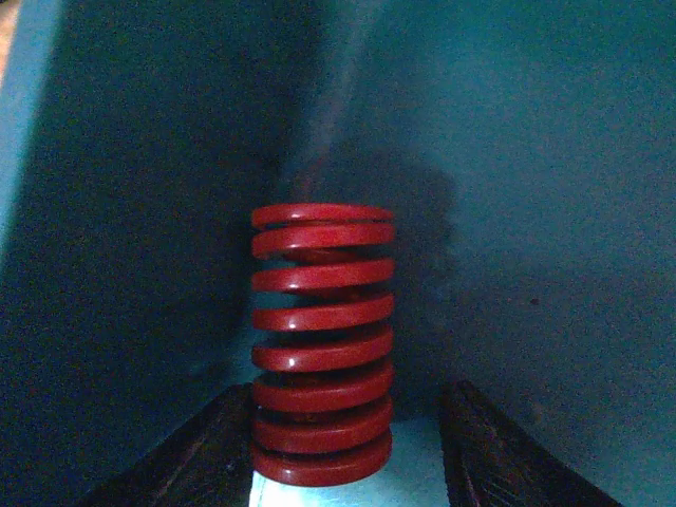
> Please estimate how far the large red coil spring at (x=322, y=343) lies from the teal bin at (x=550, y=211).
approx. 0.059 meters
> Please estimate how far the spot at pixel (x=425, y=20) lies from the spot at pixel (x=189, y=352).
approx. 0.092 meters
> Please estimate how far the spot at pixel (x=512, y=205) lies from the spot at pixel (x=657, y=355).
approx. 0.045 meters
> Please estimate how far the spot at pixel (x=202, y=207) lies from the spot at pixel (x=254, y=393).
approx. 0.036 meters
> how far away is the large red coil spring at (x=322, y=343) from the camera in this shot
approx. 0.077 meters
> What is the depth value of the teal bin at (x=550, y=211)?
approx. 0.093 meters
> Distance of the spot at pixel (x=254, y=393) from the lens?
approx. 0.079 meters
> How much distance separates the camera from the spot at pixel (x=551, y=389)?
approx. 0.092 meters
